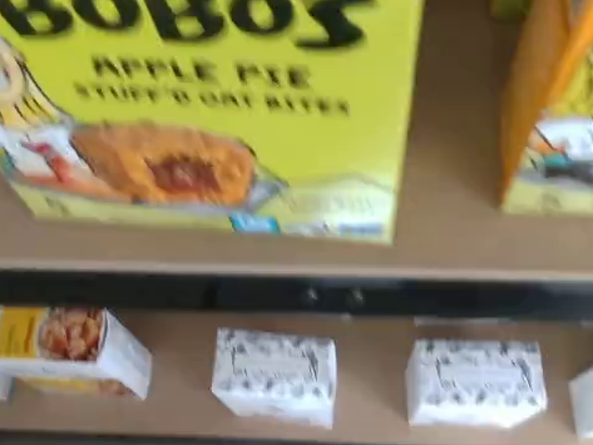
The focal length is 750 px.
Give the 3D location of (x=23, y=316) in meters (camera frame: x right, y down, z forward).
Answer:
(-0.289, 0.100, 0.797)

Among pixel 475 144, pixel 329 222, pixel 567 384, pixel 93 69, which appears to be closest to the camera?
pixel 93 69

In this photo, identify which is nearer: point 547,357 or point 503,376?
point 503,376

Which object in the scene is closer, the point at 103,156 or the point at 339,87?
the point at 339,87

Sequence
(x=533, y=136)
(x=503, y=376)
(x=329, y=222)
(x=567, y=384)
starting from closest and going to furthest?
(x=533, y=136), (x=329, y=222), (x=503, y=376), (x=567, y=384)

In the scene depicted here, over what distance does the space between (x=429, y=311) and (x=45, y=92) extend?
0.196 metres

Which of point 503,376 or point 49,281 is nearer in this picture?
point 49,281

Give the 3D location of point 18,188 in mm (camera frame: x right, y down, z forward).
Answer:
(-113, -14, 308)

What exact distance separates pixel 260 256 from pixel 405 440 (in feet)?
2.200

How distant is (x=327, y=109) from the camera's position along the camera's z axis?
0.775ft

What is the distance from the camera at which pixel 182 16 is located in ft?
0.678

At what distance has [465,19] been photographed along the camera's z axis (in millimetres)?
356

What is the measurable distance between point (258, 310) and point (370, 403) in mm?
612

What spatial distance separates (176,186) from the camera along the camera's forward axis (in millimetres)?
290

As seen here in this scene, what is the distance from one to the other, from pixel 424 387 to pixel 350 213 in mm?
504

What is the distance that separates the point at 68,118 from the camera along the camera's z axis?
25.7 centimetres

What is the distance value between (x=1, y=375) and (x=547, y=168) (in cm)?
84.3

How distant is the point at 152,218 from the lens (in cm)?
31.9

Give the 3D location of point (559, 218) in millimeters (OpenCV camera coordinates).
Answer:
(108, -1, 313)

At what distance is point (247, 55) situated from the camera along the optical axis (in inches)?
8.57

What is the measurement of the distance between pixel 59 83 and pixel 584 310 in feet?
0.807

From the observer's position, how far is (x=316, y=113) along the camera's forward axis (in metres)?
0.238

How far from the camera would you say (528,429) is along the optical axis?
914 mm
